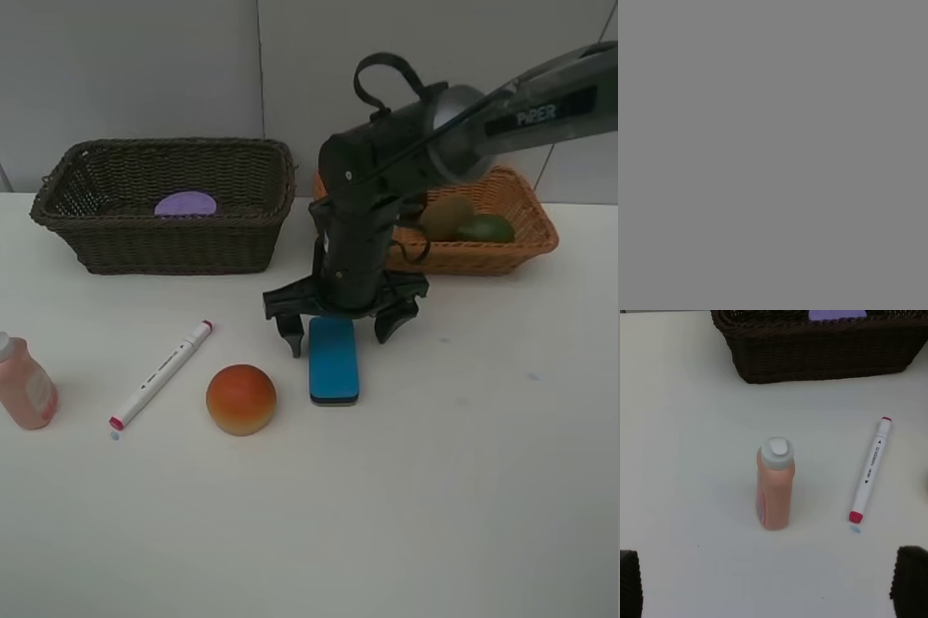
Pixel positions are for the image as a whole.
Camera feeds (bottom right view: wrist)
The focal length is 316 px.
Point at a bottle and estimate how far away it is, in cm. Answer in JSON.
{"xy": [776, 484], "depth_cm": 31.3}
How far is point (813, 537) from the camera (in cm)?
37.3
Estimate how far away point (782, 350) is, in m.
0.46
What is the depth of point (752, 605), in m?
0.33
